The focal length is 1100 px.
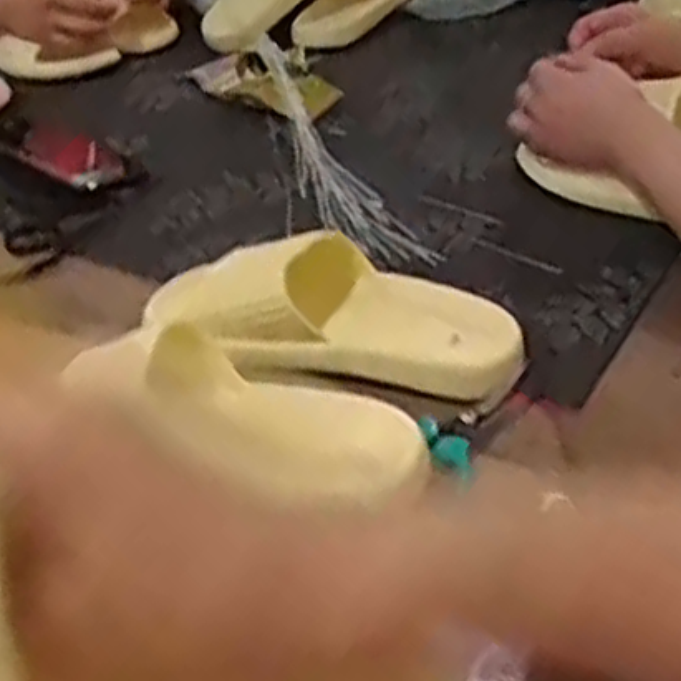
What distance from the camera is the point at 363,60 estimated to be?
3.939 ft

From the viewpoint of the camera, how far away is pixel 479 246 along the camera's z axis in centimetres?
84.2

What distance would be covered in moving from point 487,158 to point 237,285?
334 mm

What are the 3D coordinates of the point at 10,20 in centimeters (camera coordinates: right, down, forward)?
(-34.7, -33.6, 115.3)

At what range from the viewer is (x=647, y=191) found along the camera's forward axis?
0.828 meters

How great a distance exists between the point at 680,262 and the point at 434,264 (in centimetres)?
18.2

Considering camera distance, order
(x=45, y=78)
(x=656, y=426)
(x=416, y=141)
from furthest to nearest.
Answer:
(x=45, y=78)
(x=416, y=141)
(x=656, y=426)

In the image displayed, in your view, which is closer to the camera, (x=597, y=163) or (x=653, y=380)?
(x=653, y=380)

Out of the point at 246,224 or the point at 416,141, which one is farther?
the point at 416,141

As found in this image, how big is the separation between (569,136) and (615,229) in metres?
0.085

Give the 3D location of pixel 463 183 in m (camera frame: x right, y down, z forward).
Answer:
(0.107, -0.138, 0.960)

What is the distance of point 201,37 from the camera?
124.3 centimetres

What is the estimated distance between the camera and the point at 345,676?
28.6 centimetres

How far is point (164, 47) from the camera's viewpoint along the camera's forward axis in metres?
1.242

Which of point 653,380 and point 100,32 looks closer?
point 653,380

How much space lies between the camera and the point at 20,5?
1.146 meters

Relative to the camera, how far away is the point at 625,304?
766 millimetres

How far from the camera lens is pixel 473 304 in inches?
28.38

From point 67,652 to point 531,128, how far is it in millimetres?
715

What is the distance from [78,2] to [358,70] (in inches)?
12.00

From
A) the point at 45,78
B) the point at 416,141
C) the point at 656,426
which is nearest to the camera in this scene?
the point at 656,426

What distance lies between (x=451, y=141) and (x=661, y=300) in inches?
12.10

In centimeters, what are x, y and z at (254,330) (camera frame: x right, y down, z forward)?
(-5.4, -0.6, 69.8)
